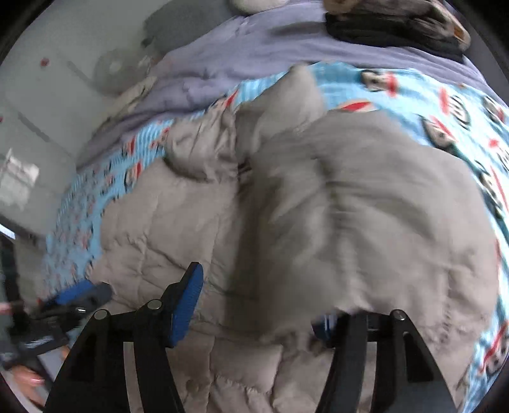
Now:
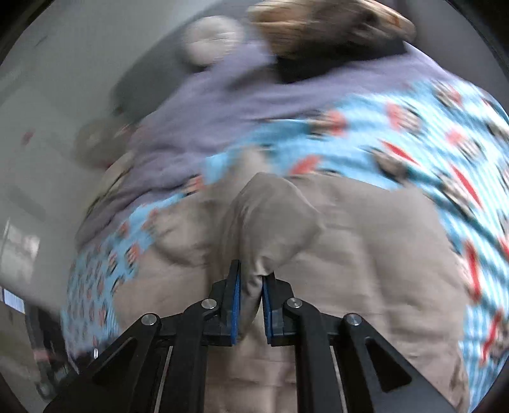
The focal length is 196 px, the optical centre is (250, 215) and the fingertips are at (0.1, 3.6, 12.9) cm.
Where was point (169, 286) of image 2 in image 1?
[169, 199]
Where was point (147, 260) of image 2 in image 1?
[149, 175]
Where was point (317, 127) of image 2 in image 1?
[370, 80]
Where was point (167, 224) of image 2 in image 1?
[182, 130]
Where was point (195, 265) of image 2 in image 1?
[207, 177]
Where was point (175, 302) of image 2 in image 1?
[174, 219]
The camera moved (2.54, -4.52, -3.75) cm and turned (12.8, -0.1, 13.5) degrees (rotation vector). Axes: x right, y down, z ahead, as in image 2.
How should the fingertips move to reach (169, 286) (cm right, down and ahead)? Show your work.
Same point in image 1: (169, 199)
Lens distortion: too large to triangulate
Estimated depth ≈ 23.5 cm
Right of the camera ≈ -10.9 cm
Down from the camera ≈ 9.5 cm
Offset = (right, down, depth) - fingertips = (-10.9, 9.5, 23.5) - (0.1, 3.6, 12.9) = (-11.0, 5.9, 10.6) cm
Between the fingers? no
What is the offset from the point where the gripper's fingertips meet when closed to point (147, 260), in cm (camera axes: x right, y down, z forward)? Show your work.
Same point in image 1: (149, 175)
Lens distortion: too large to triangulate
Estimated depth ≈ 29.8 cm
Right of the camera ≈ -17.8 cm
Down from the camera ≈ 7.8 cm
Offset = (right, down, depth) - fingertips = (-17.8, 7.8, 29.8) - (0.1, 3.6, 12.9) = (-17.9, 4.2, 16.9) cm
Between the fingers? no
